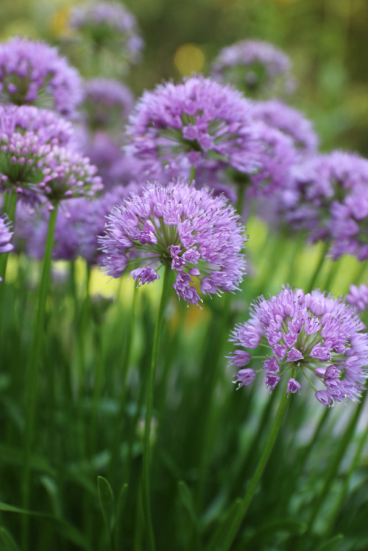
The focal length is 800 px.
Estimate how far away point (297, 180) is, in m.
0.433
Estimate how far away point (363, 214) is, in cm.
37.3
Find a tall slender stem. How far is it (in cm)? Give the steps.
Position in the image: (318, 267)
Edges: (308, 292), (327, 243)
Size in the image = √((327 − 308)² + (292 − 243)²) = 53 px
Real size ≈ 2.6 cm
Distance from the camera = focal length × real size / size in the image = 800 × 2.6 / 53 = 39.2 cm
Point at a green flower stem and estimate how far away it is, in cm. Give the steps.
Position in the image: (123, 383)
Edges: (110, 476), (135, 285)
Size in the image = √((135 − 110)² + (476 − 285)²) = 193 px
Real size ≈ 8.7 cm
Distance from the camera = focal length × real size / size in the image = 800 × 8.7 / 193 = 36.1 cm
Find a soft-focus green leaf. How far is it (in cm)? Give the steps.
Position in the image: (106, 502)
Edges: (101, 476), (110, 533)
Size in the image = √((110 − 101)² + (533 − 476)²) = 58 px
Real size ≈ 2.1 cm
Distance from the camera = focal length × real size / size in the image = 800 × 2.1 / 58 = 29.0 cm
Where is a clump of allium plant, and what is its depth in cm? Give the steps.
Position in the image: (176, 239)
Edges: (107, 225), (242, 254)
Size in the image = √((242 − 107)² + (254 − 225)²) = 138 px
Real size ≈ 5.1 cm
Distance from the camera = focal length × real size / size in the image = 800 × 5.1 / 138 = 29.6 cm
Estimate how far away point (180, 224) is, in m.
0.285
